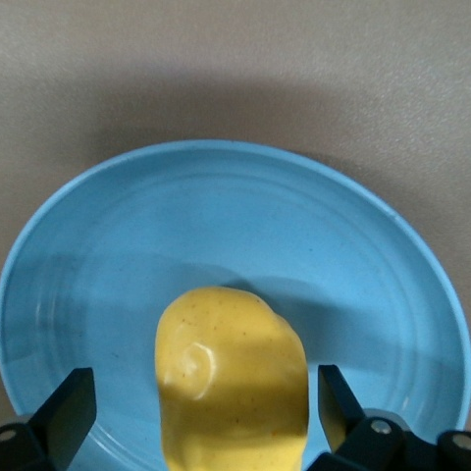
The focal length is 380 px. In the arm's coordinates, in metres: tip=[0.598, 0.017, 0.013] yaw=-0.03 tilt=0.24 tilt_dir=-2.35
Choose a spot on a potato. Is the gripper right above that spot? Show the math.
Potato: at (231, 378)
Going straight down, the gripper lands at: (207, 375)
Gap right in the image ≈ 0.014 m
Gap up in the image ≈ 0.017 m
Image right, in the arm's axes = (cos(yaw), sin(yaw)) = (cos(-0.03), sin(-0.03)) = (1.000, -0.030)
Image up, in the arm's axes = (-sin(yaw), cos(yaw)) = (0.030, 1.000)
Move = gap right × image right + gap up × image up = 0.014 × (1.000, -0.030) + 0.017 × (0.030, 1.000) = (0.015, 0.017) m
New position = tip + move = (0.598, 0.017) + (0.015, 0.017) = (0.613, 0.034) m
Length of the move = √(0.015² + 0.017²) = 0.023 m
Lined up (within 0.02 m)? 0.023 ≥ 0.02, so no
